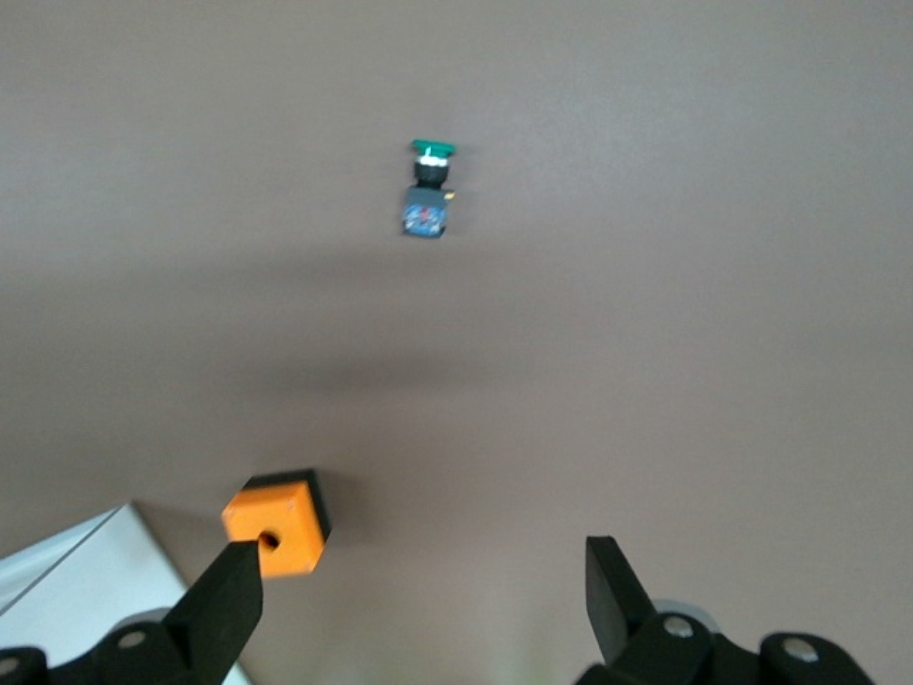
Q1. Quick one: is the cube under 4.5 centimetres wide? (yes/no)
A1. No

Q2. How far is the button at [425, 187] to the cube at [278, 524]? (in cm) Number only.
A2. 34.0

Q3. How far away does the cube sit from the point where this was shot? (in cm) Number only.
A3. 52.1

Q4. From this vantage point, how far off is the button? (in cm) Number only.
A4. 47.9

